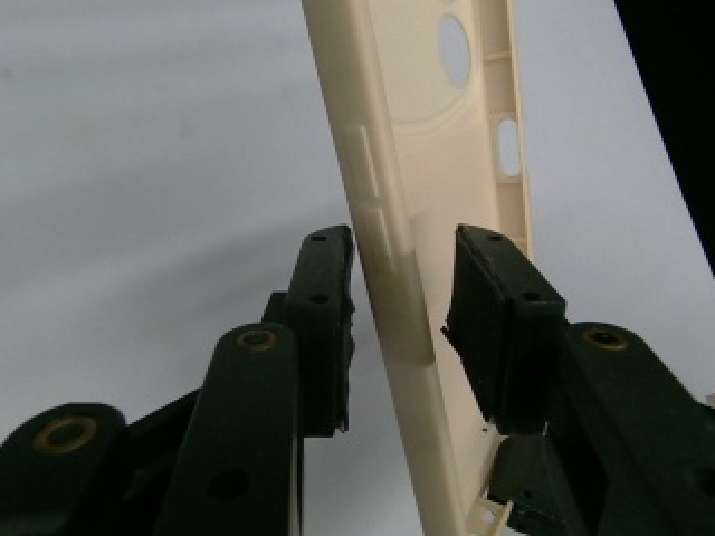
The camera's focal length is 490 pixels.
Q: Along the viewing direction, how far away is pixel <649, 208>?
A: 41.1 centimetres
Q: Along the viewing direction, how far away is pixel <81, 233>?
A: 18.7 centimetres
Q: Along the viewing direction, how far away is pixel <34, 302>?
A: 17.6 centimetres
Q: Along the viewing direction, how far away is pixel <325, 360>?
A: 8.0 centimetres
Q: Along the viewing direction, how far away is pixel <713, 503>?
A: 4.7 centimetres
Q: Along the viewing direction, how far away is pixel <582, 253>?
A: 35.1 centimetres
